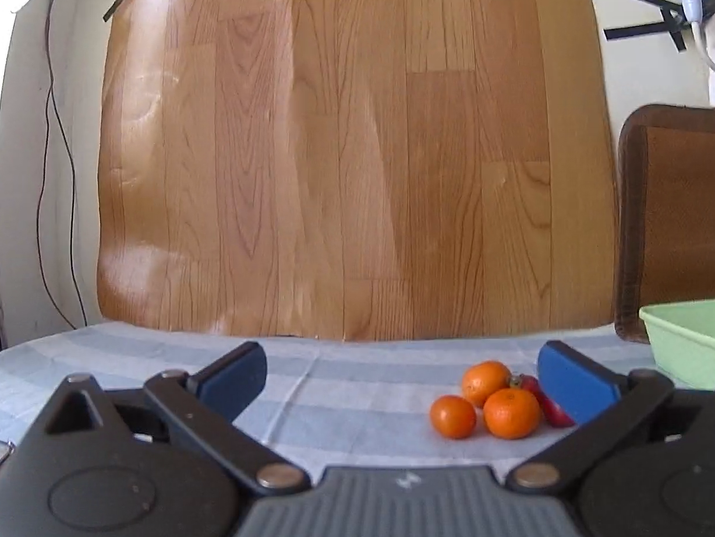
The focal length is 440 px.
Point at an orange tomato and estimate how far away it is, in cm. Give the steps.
Pixel: (453, 416)
Edge pixels: (429, 417), (476, 417)
Span in pixels = 476 - 429 = 47 px
Actual span ≈ 3.1 cm
Distance from the camera = focal length * actual span / span in pixels = 440 * 3.1 / 47 = 29.0 cm
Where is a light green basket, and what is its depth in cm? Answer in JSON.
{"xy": [693, 337], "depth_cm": 28.7}
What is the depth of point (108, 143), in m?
0.562
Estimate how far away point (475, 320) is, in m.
0.549
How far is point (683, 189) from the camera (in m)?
0.497
